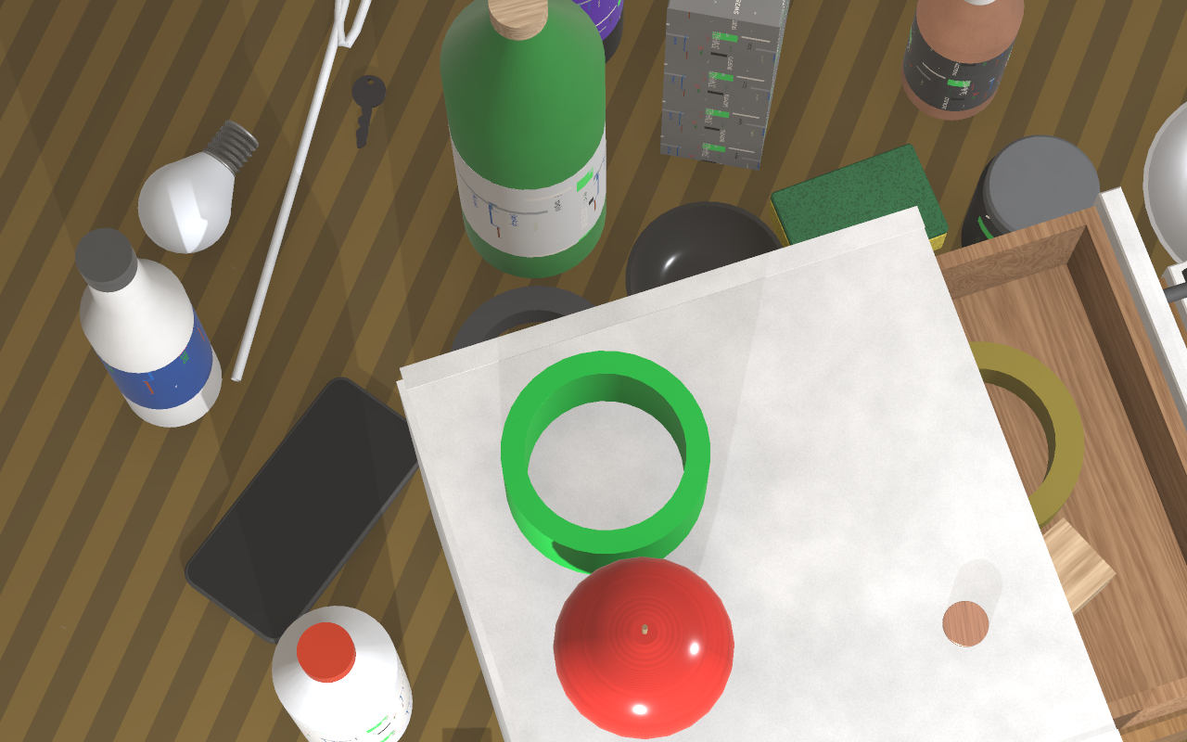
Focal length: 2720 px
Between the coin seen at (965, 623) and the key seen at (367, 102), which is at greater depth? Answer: the key
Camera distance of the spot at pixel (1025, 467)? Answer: roughly 4.6ft
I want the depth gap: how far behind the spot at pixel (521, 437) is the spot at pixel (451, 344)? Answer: roughly 1.2ft
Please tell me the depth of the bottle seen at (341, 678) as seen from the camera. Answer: roughly 4.7ft
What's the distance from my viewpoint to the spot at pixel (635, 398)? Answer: roughly 4.3ft
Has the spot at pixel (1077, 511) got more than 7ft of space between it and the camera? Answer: no
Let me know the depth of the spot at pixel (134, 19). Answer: roughly 5.6ft
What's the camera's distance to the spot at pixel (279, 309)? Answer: roughly 5.4ft
